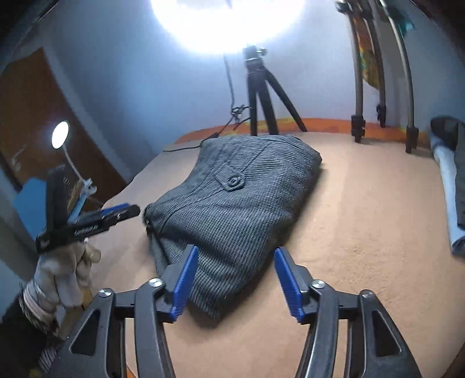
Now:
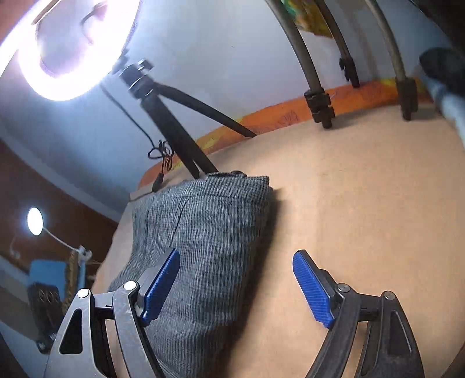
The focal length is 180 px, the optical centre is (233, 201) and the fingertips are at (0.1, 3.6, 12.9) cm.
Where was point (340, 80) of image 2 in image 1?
[373, 119]
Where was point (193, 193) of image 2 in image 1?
[277, 140]
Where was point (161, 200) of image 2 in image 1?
[243, 139]
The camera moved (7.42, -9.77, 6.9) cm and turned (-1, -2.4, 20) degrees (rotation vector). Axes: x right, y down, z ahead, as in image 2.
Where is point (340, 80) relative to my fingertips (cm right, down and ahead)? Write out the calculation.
Match in image 1: (373, 119)
Lens distortion: too large to triangulate
Estimated depth ≈ 17.4 cm
Right of the camera ≈ 14.8 cm
Down from the camera ≈ -16.7 cm
From the fingertips = (right, down, depth) - fingertips = (14.8, -16.7, 17.4) - (0.1, 3.6, 12.9) = (14.7, -20.3, 4.5) cm
Would closing now pinch that exact spot? no
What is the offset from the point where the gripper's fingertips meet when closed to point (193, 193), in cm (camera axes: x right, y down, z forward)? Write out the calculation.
Match in image 1: (277, 140)
Lens distortion: too large to triangulate
Estimated depth ≈ 16.7 cm
Right of the camera = (x - centre x) × depth / focal length = (193 - 233) × 16.7 / 180 = -3.7 cm
Down from the camera = (y - centre y) × depth / focal length = (193 - 201) × 16.7 / 180 = -0.7 cm
From the fingertips = (right, down, depth) - fingertips = (-3.7, -0.7, 16.7) - (0.1, 3.6, 12.9) = (-3.8, -4.3, 3.8) cm
Would closing now pinch that exact spot? no
